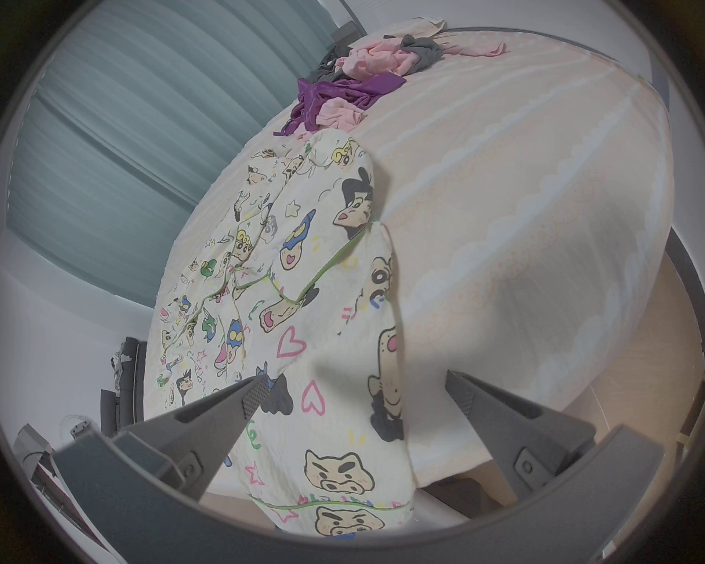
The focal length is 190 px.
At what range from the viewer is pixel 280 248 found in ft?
0.655

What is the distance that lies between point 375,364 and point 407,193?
127 millimetres

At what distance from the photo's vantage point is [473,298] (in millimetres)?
91

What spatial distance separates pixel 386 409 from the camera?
3.48 inches

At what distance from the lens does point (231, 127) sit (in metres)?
0.964

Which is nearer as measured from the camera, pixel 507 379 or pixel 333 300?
pixel 507 379

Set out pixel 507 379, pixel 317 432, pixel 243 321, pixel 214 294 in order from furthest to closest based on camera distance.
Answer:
pixel 214 294, pixel 243 321, pixel 317 432, pixel 507 379

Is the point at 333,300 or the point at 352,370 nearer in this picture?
the point at 352,370

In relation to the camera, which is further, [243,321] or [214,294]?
[214,294]

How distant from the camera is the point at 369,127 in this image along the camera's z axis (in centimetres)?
22.5

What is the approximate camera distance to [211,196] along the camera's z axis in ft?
2.359

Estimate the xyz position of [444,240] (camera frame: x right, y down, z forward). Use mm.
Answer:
(58, -26, 111)

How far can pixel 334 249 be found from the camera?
0.469 feet

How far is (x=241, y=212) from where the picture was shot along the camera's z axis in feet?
0.910

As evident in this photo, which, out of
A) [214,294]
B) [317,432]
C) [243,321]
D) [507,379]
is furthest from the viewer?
[214,294]

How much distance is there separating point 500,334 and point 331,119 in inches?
13.72

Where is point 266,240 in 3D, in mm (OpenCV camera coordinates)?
(-107, -52, 224)

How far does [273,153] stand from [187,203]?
1.522m

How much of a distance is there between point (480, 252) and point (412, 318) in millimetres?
55

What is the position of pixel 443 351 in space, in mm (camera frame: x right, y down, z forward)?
(47, 36, 89)

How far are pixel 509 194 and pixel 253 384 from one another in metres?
0.186

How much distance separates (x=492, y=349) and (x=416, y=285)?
0.054 metres

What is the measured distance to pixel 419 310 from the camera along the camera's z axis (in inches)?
4.06
